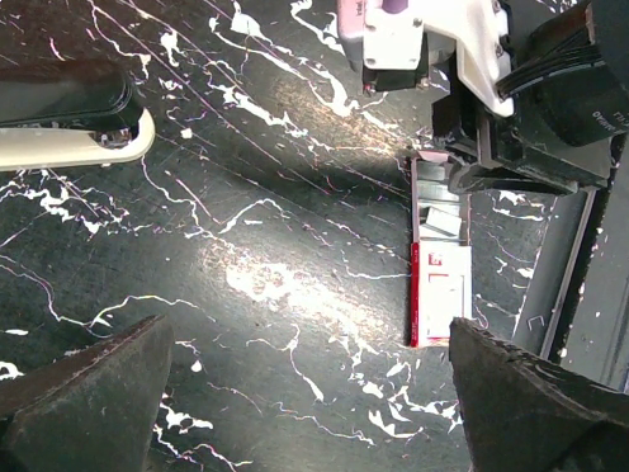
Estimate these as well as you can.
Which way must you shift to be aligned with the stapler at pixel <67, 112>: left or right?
Left
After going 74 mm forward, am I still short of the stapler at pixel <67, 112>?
Yep
